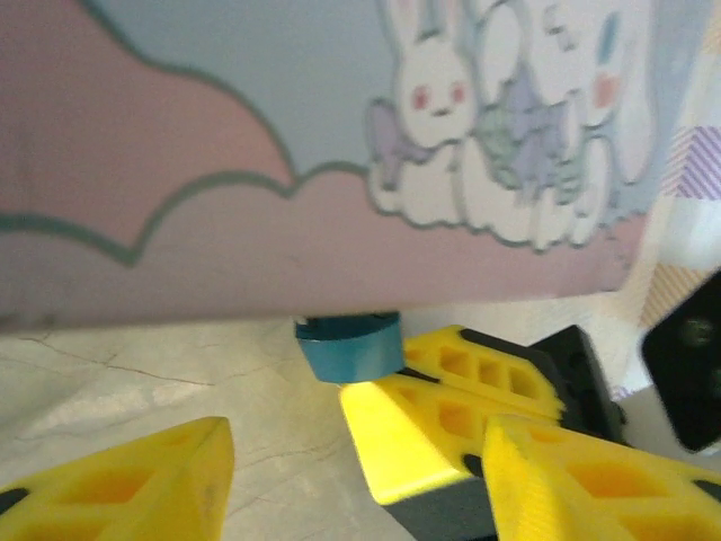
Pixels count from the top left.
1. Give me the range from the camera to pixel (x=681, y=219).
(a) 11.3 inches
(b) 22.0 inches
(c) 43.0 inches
(b)
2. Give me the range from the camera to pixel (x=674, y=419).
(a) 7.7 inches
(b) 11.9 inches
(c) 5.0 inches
(c)
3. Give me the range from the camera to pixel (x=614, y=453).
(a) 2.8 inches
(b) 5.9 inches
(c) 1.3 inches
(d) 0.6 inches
(a)
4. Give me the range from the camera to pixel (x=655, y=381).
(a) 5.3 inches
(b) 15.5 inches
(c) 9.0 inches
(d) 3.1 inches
(a)
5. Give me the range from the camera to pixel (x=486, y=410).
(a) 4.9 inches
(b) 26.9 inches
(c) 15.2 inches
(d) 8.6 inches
(a)
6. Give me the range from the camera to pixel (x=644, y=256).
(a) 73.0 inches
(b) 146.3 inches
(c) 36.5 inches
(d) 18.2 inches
(d)
